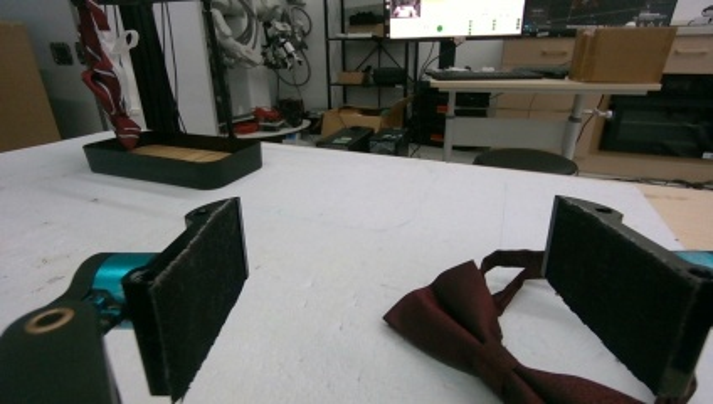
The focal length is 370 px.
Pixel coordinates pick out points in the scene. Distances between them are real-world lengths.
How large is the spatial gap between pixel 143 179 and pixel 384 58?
3.09 metres

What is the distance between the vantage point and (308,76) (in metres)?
3.38

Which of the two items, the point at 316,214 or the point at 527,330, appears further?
the point at 316,214

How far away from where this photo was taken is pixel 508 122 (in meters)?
1.76

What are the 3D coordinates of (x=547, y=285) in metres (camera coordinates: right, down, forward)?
(0.116, 0.051, 0.222)

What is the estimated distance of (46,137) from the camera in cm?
173.3

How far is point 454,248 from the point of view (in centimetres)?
26.5

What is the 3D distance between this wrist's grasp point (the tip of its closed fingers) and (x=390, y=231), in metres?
0.18

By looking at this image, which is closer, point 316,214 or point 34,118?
point 316,214

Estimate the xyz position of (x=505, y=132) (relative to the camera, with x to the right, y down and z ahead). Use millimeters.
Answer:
(725, -336, 1778)

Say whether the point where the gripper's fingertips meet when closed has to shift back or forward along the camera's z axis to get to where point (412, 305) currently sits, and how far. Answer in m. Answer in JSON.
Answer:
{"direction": "forward", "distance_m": 0.076}

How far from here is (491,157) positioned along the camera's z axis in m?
1.23

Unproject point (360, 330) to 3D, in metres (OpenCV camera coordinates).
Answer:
(0.002, 0.067, 0.190)

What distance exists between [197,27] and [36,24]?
0.77 meters

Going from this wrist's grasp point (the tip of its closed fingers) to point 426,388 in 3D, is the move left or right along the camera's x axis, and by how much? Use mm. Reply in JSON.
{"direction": "right", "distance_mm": 21}

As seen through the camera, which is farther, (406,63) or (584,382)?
(406,63)

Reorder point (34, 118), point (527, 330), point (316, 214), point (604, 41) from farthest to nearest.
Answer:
point (34, 118), point (604, 41), point (316, 214), point (527, 330)

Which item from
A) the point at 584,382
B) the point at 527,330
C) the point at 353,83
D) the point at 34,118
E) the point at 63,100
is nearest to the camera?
the point at 584,382

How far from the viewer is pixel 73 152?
1.705 feet

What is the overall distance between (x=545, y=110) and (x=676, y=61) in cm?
70.9

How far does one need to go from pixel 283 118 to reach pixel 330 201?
9.302ft

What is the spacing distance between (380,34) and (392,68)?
0.898ft

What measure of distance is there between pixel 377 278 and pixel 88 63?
0.46 meters

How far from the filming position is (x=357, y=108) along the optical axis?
2.99 meters

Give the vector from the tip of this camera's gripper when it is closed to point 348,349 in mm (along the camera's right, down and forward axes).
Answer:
(-13, 66, 66)

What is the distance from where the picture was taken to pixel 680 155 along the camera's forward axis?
2157 mm

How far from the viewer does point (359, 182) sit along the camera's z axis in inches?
15.41
